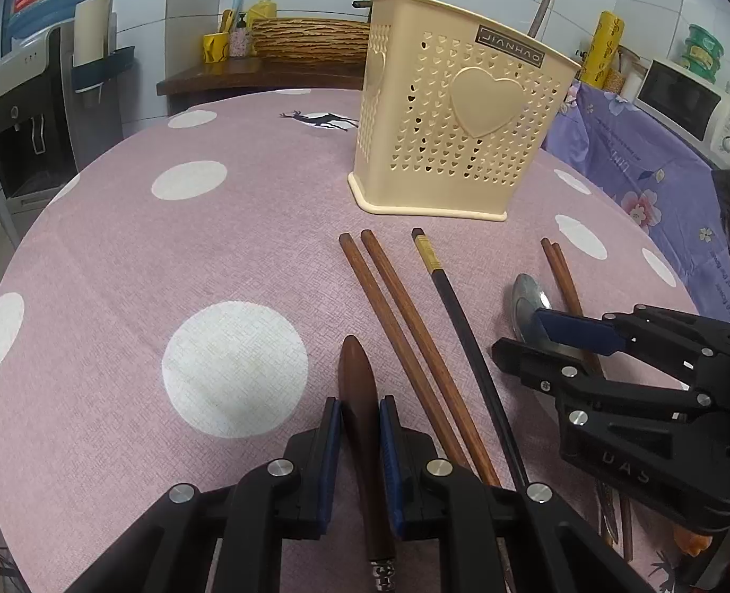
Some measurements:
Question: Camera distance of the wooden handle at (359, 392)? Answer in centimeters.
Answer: I'd say 12.5 cm.

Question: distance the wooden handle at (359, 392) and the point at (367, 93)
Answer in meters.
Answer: About 0.192 m.

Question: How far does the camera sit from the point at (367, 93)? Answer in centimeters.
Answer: 19.4 cm, roughly.

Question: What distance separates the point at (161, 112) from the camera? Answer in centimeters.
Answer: Roughly 66.8 cm.

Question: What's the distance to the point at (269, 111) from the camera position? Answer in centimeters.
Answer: Estimated at 37.7 cm.

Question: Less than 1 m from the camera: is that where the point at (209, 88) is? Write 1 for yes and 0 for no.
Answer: 1

